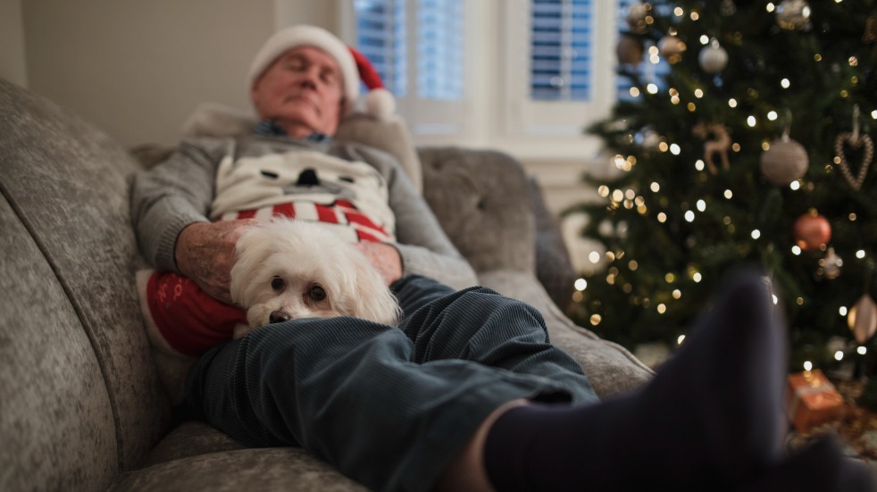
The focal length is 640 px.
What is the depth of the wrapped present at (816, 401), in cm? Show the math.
Edges: (804, 371), (804, 432)
True size ≈ 19.9 cm
Apparent size = 432 - 371 = 61 px
Depth = focal length * true size / apparent size = 640 * 19.9 / 61 = 208.8 cm
